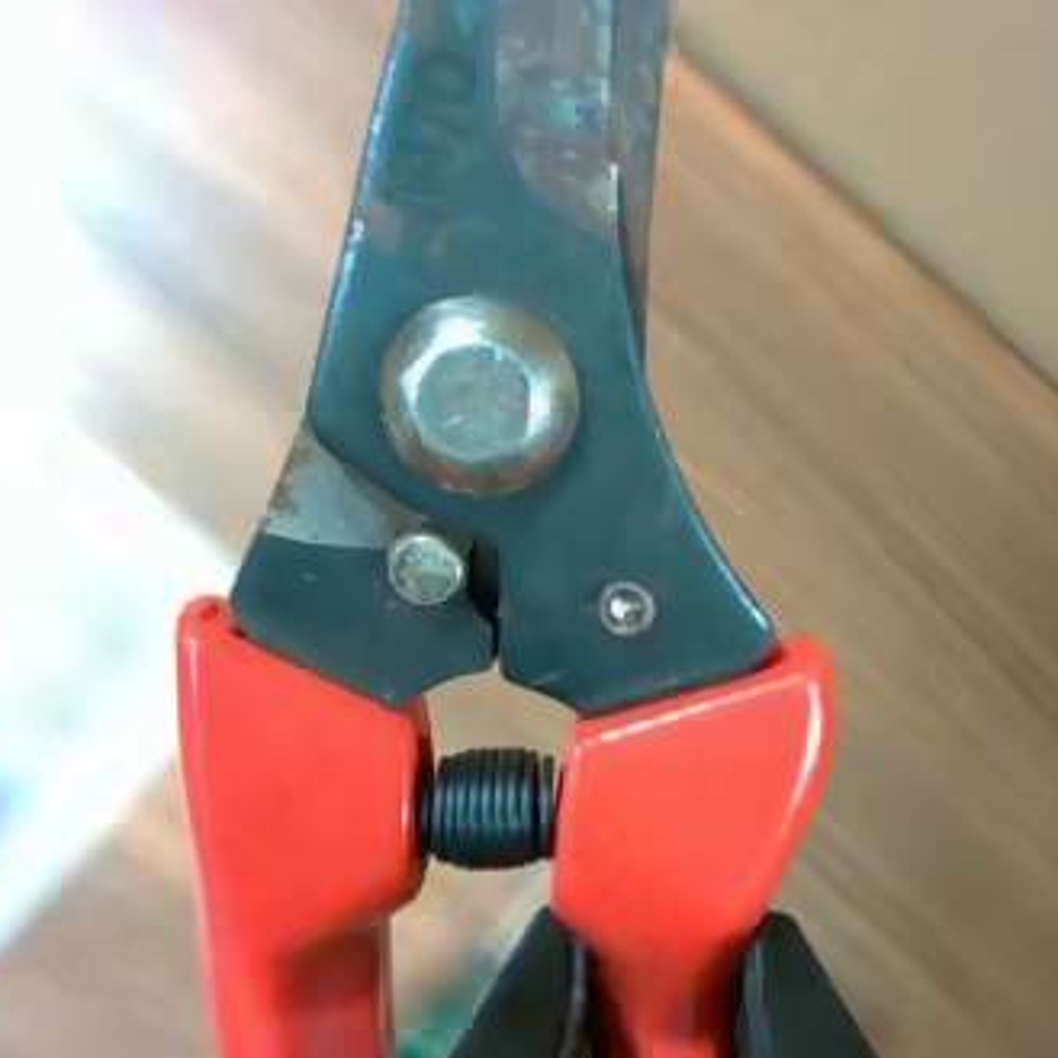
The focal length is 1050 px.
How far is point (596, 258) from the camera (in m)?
0.072
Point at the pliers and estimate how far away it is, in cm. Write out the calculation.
Position in the image: (480, 532)
Endpoints: (182, 683), (729, 564)
Size in the image = √((729 − 182)² + (683 − 564)²) = 560 px
Physical size ≈ 4.1 cm
Distance = focal length × physical size / size in the image = 1050 × 4.1 / 560 = 7.7 cm
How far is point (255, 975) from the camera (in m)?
0.079
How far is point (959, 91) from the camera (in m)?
0.370
